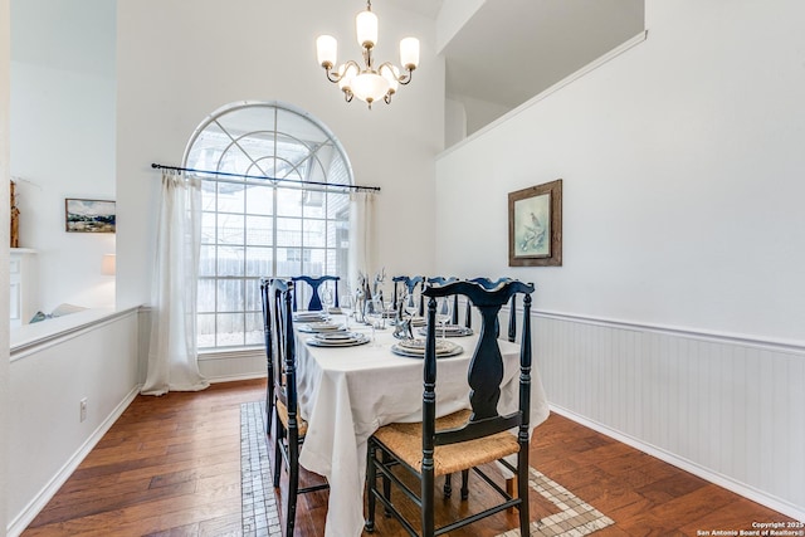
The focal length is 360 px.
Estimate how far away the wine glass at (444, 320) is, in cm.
197.2
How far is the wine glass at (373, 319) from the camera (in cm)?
254.1
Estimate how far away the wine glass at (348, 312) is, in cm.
383.2
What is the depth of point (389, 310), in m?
2.517
